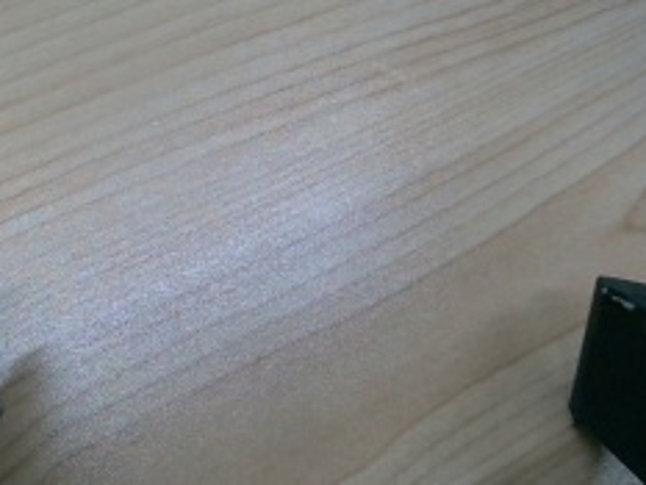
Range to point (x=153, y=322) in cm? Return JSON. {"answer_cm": 12.0}
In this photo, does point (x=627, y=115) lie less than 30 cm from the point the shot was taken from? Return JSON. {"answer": true}
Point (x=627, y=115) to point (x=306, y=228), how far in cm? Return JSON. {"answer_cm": 9.2}
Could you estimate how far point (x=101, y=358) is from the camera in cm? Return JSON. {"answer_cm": 11.5}
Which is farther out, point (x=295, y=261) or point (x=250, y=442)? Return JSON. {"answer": "point (x=295, y=261)"}
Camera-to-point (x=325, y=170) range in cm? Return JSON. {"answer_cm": 14.6}
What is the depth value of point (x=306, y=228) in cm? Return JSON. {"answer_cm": 13.7}
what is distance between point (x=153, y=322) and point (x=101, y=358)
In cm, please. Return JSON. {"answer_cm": 1.3}
